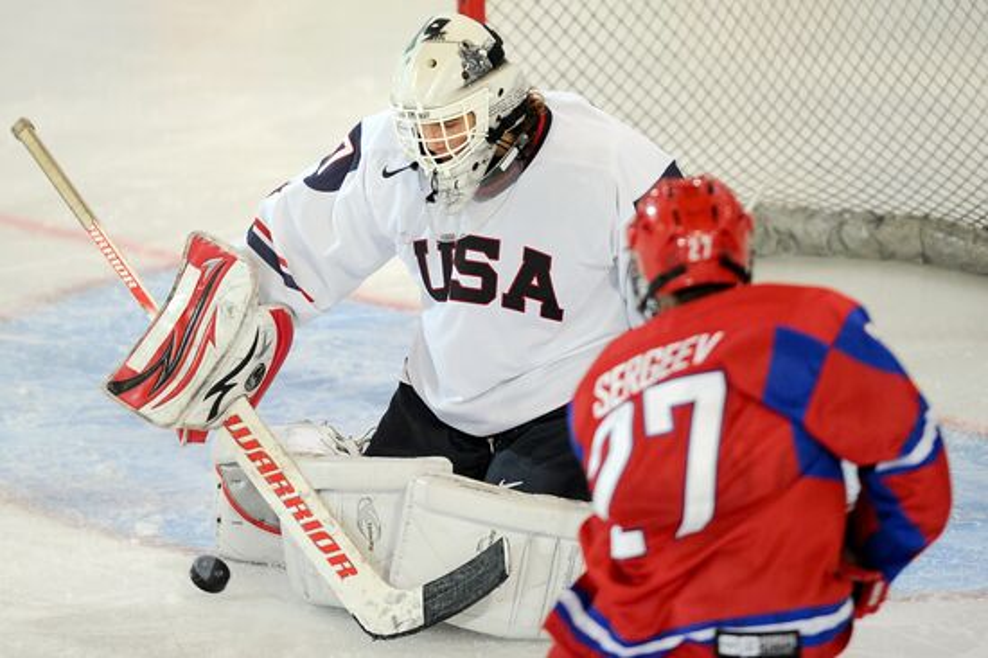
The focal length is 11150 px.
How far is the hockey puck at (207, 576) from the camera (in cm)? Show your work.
Edges: (189, 573), (230, 573)
Real size ~ 7.8 cm
Size in the image = 230 - 189 = 41 px
Distance = focal length * real size / size in the image = 11150 * 7.8 / 41 = 2121.2 cm
